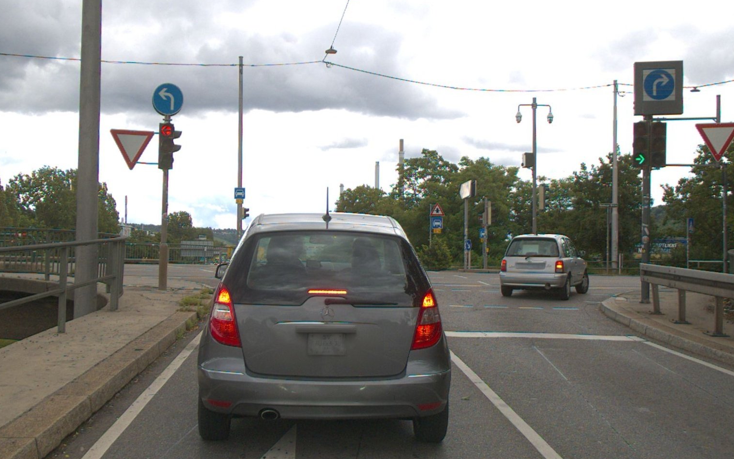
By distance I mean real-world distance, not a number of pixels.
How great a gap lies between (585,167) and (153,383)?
159 ft

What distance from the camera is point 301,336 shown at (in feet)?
16.8

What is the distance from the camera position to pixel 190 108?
49.9 feet

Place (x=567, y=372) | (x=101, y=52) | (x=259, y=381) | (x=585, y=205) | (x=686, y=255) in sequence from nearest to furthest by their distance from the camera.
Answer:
(x=259, y=381), (x=567, y=372), (x=101, y=52), (x=686, y=255), (x=585, y=205)

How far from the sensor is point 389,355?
5.04 meters

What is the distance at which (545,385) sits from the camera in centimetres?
766

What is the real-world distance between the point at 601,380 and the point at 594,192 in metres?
45.9

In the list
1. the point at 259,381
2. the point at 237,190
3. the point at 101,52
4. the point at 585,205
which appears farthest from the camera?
the point at 585,205

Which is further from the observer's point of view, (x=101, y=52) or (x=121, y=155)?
(x=121, y=155)

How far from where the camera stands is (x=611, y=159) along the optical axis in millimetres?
50973

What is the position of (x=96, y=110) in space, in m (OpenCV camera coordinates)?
(-4.01, -1.68, 11.37)

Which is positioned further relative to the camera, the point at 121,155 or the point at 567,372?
the point at 121,155

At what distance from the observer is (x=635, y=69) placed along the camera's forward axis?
1574 cm

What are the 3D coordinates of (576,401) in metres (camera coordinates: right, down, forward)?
(1.86, 1.46, 7.01)

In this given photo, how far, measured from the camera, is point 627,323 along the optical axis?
1313 centimetres

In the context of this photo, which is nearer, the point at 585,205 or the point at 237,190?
the point at 237,190

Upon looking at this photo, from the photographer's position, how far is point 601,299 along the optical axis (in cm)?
1797

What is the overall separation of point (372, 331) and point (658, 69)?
12521 millimetres

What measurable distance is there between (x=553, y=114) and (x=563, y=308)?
614 inches

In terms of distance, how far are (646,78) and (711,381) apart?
8927mm

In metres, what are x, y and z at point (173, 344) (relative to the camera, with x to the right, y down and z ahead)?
(-2.30, 1.31, 9.24)

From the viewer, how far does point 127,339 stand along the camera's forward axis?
28.4ft

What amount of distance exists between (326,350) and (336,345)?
0.08 metres
